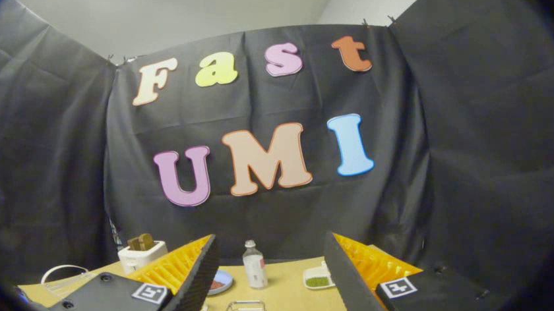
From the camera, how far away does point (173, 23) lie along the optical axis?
170.4cm

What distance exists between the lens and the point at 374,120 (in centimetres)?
91.2

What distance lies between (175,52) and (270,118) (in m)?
0.786

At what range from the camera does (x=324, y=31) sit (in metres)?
1.042

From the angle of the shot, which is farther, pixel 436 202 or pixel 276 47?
pixel 276 47

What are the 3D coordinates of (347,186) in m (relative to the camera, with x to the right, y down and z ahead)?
(0.297, 0.148, 0.864)

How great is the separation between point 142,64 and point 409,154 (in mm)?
1589

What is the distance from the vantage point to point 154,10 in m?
1.427

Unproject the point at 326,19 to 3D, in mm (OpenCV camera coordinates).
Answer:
(570, -1787, 1960)

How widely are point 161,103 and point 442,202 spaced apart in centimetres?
148.3

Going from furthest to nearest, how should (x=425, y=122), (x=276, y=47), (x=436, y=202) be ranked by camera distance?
(x=276, y=47)
(x=425, y=122)
(x=436, y=202)

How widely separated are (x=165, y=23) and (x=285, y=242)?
2.531m

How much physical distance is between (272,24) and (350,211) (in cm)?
245.6

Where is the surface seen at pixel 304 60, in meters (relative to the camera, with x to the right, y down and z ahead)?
(0.141, -0.553, 1.000)

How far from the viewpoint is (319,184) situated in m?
0.882

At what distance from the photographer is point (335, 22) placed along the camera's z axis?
177.6 centimetres

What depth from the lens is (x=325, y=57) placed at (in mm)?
995

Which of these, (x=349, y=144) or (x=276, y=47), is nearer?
(x=349, y=144)

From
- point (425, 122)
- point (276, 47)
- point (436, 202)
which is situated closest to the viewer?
point (436, 202)

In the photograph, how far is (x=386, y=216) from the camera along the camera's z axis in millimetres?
808

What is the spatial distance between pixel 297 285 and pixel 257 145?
2.135ft

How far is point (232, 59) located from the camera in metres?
1.016
